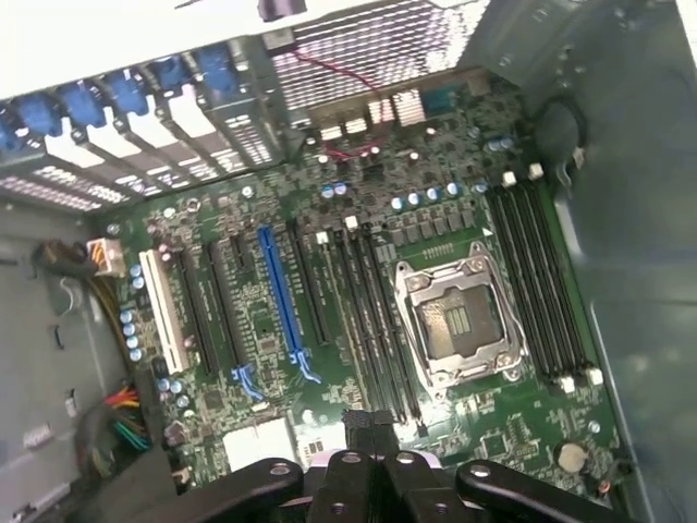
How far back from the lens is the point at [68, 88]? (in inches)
7.2

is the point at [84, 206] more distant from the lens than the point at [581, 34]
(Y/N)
Y

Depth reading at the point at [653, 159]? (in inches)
8.2

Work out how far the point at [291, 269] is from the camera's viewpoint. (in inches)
12.1

